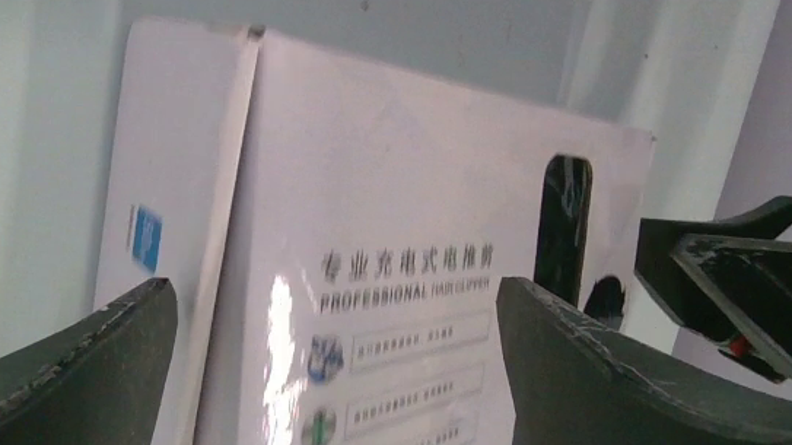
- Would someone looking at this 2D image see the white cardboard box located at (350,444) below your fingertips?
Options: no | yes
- yes
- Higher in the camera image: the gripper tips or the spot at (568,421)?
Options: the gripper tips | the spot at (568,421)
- the gripper tips
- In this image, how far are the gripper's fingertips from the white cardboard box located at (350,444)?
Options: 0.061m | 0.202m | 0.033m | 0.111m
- 0.061m
